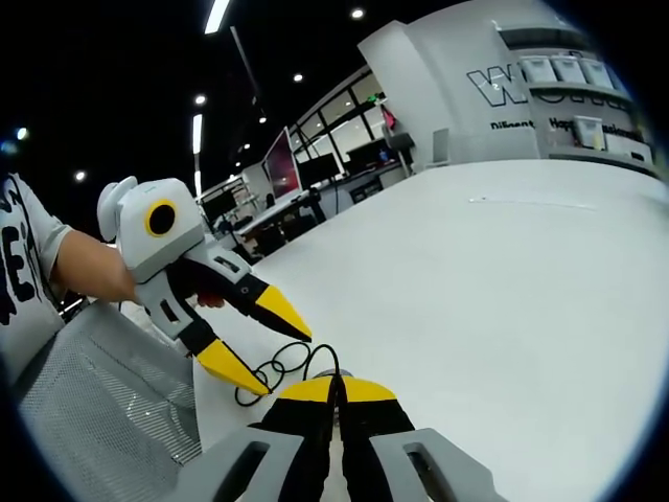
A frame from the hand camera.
Q1. Calculate the distance from the spot at (x=333, y=266) to the spot at (x=461, y=199). [millimetres]
A1. roughly 323 millimetres

Q2. Calculate the distance from the spot at (x=409, y=169) to the spot at (x=500, y=189). [millimetres]
A2. roughly 2101 millimetres

Q3. Calculate the distance from the spot at (x=260, y=386) to the spot at (x=226, y=208). [millimetres]
A3. roughly 3546 millimetres

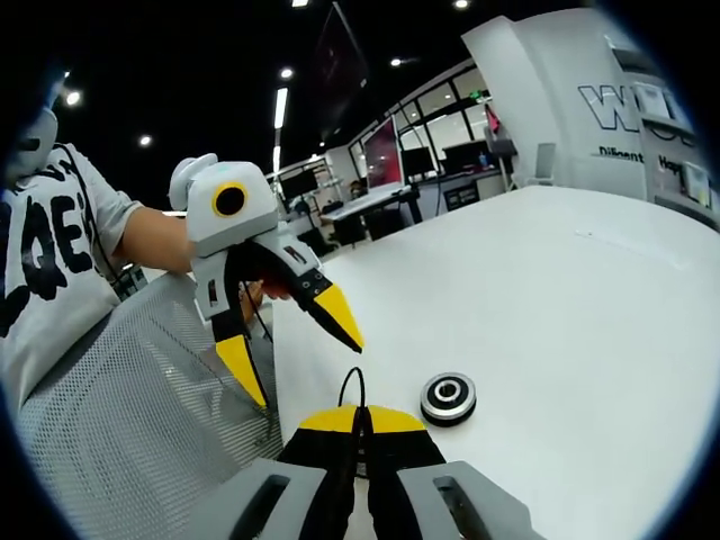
Q4. Calculate the distance from the spot at (x=540, y=363) to the spot at (x=442, y=416). [millimetres]
A4. roughly 103 millimetres

Q5. Calculate the distance from the spot at (x=339, y=169) to the spot at (x=462, y=431). [millimetres]
A5. roughly 5488 millimetres

Q6. Calculate the distance from the spot at (x=393, y=462) to the spot at (x=326, y=361). [millimetres]
A6. roughly 211 millimetres

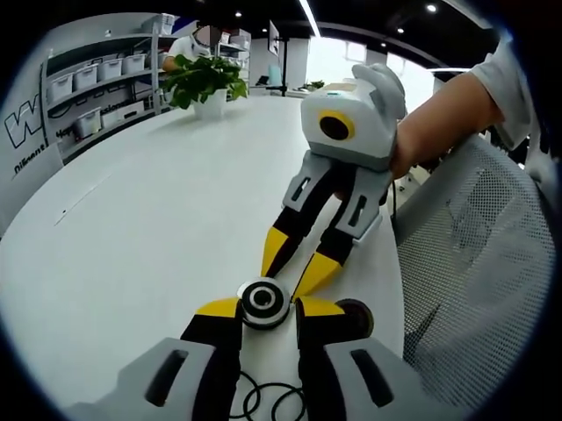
Q7. Calculate the distance from the spot at (x=378, y=139) to the spot at (x=287, y=273). [millimetres]
A7. roughly 137 millimetres

Q8. Calculate the distance from the spot at (x=259, y=82) to the spot at (x=264, y=316). [millimetres]
A8. roughly 2175 millimetres

Q9. Calculate the distance from the spot at (x=289, y=322) to the spot at (x=415, y=99). [millimetres]
A9. roughly 5668 millimetres

